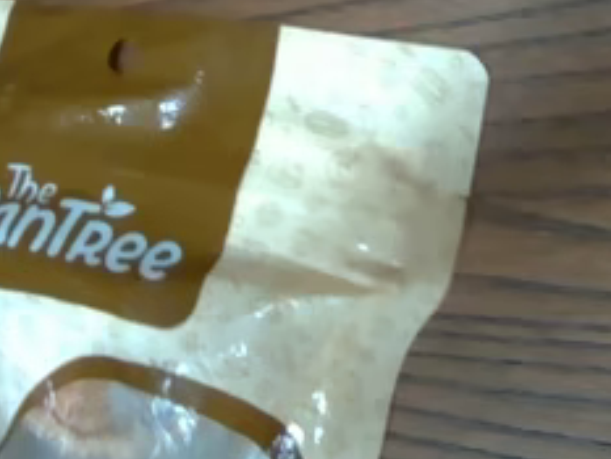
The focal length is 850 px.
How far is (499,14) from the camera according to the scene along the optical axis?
0.521 feet

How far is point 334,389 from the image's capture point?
0.566 feet

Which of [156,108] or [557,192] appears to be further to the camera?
[156,108]

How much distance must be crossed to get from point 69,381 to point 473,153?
0.094 metres

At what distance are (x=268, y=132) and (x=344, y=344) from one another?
0.045m

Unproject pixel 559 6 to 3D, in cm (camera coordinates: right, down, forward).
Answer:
(4.8, -4.2, 15.4)

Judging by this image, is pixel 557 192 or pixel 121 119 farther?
pixel 121 119

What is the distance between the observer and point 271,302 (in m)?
0.170

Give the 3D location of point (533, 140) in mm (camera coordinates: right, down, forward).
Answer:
(44, -17, 160)

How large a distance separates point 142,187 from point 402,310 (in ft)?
0.192

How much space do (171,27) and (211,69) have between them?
1.4cm

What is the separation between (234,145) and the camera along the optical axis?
17.5 centimetres

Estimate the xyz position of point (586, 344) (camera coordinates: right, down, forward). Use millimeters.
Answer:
(54, 22, 163)

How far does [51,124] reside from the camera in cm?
18.6

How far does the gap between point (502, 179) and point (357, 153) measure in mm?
29

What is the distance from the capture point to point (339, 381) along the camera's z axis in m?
0.172

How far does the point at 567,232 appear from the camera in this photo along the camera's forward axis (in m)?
0.160

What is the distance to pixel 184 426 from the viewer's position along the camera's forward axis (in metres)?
0.174

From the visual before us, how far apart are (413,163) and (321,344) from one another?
0.040 m

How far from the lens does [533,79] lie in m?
0.158

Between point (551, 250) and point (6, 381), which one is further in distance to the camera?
point (6, 381)
